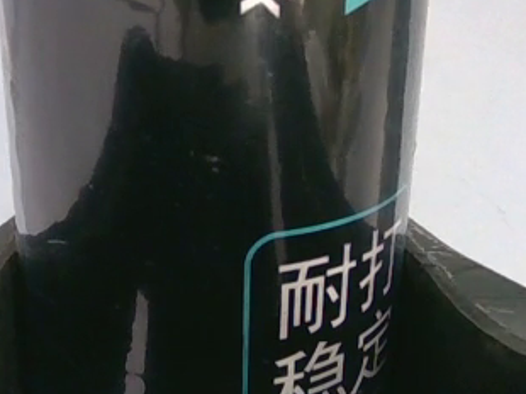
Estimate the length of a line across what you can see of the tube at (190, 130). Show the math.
True size ≈ 5.8 cm
Edge pixels: (12, 130), (413, 130)
Size in the image = 413 − 12 = 401 px
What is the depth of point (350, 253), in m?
0.089
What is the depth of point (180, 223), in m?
0.083
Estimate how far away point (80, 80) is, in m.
0.082
